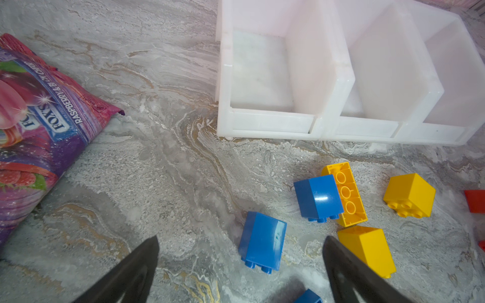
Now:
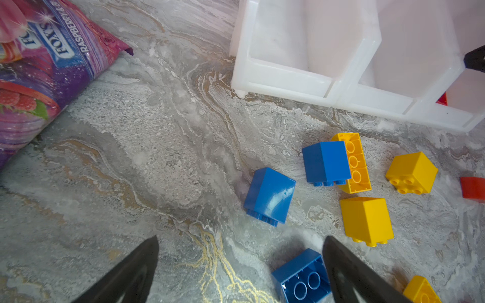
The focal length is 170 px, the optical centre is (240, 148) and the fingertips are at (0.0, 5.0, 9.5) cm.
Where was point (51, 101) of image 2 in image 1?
[49, 173]
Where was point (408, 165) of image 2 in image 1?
[403, 189]
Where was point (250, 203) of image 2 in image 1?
[244, 248]
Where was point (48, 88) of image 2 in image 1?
[46, 161]
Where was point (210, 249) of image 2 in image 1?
[207, 300]
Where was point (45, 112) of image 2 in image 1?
[43, 184]
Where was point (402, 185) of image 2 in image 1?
[400, 208]
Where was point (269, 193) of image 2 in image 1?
[260, 239]
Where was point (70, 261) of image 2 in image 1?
out of view
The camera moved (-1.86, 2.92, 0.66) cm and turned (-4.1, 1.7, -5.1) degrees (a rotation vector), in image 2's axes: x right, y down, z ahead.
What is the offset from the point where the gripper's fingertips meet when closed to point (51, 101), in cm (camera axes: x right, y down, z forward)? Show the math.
Same point in image 1: (49, 173)
Lens distortion: small, but non-square pixels can throw off triangulation
Depth ≈ 13.4 cm
Right of the camera ≈ -14.9 cm
Down from the camera ≈ -3.5 cm
Offset = (right, down, depth) − fingertips = (-14.9, -3.5, 13.4) − (0.0, 5.0, 9.5) = (-14.9, -8.5, 3.9) cm
Would the fingertips close on that exact spot? no
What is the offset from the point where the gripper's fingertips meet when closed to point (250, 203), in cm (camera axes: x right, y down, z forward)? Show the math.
Same point in image 1: (244, 248)
Lens distortion: small, but non-square pixels can throw off triangulation
Depth ≈ 15.6 cm
Right of the camera ≈ 0.9 cm
Down from the camera ≈ 4.7 cm
Offset = (right, down, depth) − fingertips = (0.9, 4.7, 15.6) − (0.0, 5.0, 9.5) = (0.9, -0.3, 6.1) cm
Would the fingertips close on that exact spot? no
